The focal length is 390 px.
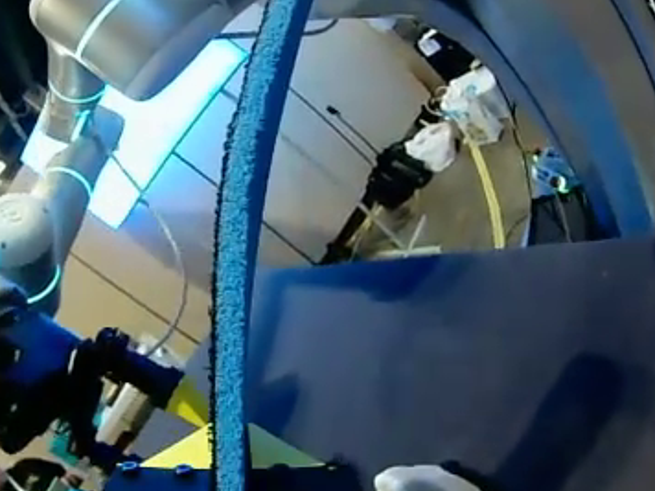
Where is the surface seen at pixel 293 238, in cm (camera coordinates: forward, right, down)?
(242.0, -21.1, -4.6)

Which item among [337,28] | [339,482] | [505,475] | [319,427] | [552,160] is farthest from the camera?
[337,28]

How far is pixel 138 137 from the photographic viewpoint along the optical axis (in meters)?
1.534

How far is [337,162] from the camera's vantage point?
253.4 cm

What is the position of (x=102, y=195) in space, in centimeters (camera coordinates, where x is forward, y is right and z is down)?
(159.6, -104.0, -25.4)

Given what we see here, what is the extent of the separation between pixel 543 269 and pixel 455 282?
0.118 meters

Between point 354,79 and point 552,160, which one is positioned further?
point 354,79

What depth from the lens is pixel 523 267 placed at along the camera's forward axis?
0.373 m

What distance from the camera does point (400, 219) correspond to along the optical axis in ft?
7.493

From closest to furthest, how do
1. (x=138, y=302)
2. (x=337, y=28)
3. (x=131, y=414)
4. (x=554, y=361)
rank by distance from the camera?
1. (x=554, y=361)
2. (x=131, y=414)
3. (x=138, y=302)
4. (x=337, y=28)

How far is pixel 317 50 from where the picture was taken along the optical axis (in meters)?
2.402

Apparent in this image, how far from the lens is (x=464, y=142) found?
7.447 feet

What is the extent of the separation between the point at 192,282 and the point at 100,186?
0.794 metres

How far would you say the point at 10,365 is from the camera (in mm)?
201

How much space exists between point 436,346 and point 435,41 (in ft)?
7.524

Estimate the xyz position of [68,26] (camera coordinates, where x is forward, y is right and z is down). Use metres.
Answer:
(0.269, -0.229, -0.221)

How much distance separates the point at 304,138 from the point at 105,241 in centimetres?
137.2

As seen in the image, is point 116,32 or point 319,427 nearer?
point 116,32

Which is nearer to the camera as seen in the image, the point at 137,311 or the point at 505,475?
the point at 505,475

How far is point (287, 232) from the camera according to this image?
2397 millimetres

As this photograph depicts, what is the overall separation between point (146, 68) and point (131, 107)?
1.403 meters

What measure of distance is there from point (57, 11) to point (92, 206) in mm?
1601

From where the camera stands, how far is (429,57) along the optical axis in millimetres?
2274
